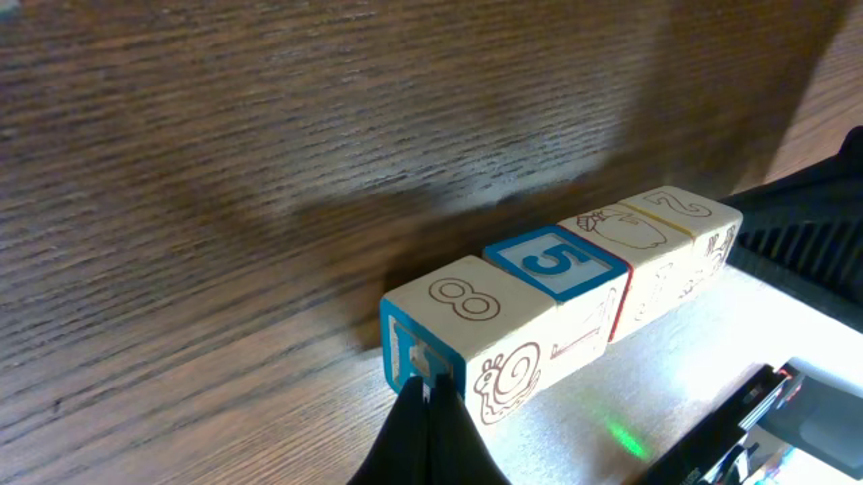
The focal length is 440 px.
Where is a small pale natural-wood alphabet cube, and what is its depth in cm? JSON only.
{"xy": [654, 248], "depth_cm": 12.5}
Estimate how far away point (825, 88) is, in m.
0.22
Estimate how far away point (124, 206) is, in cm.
7.3
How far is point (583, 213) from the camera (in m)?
0.15
